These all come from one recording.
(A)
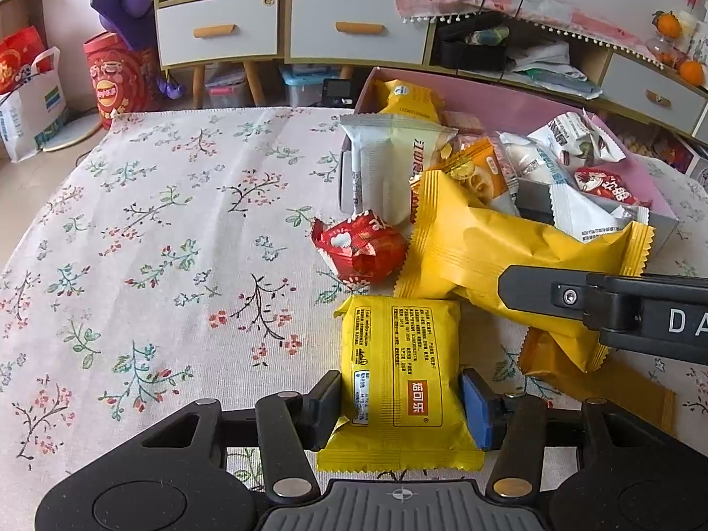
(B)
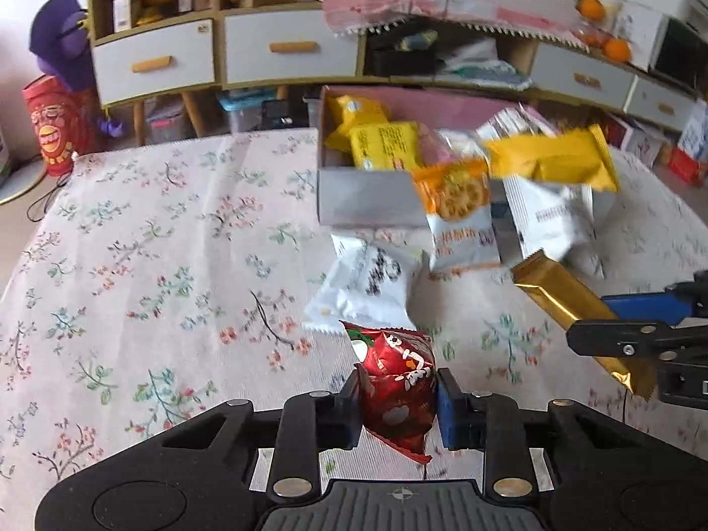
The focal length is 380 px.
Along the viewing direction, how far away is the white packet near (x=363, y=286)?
214 mm

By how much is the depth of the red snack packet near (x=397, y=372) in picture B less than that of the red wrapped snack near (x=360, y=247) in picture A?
54 mm

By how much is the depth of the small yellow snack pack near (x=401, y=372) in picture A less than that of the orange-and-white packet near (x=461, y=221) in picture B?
93 mm

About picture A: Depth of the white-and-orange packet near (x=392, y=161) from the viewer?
193 mm

